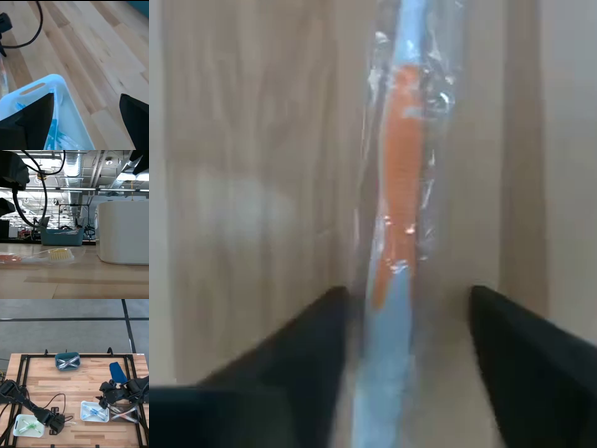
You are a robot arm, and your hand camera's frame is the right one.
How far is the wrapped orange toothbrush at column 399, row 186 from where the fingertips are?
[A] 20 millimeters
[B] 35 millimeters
B
